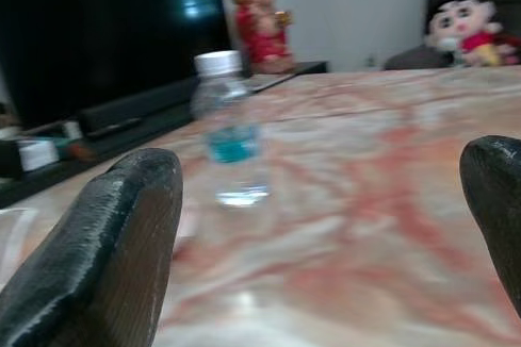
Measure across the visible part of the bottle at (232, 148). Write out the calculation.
True size ≈ 14.0 cm
Endpoints: (209, 54), (246, 206)
Size in the image = √((246 − 209)² + (206 − 54)²) = 156 px
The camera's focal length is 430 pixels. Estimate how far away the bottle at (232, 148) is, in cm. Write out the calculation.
Distance = focal length × true size / size in the image = 430 × 14.0 / 156 = 38.6 cm
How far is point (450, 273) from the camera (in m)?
0.276
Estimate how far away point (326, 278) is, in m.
0.291
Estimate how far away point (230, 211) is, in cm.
40.7
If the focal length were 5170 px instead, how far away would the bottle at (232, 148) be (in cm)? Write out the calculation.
Distance = focal length × true size / size in the image = 5170 × 14.0 / 156 = 464.0 cm
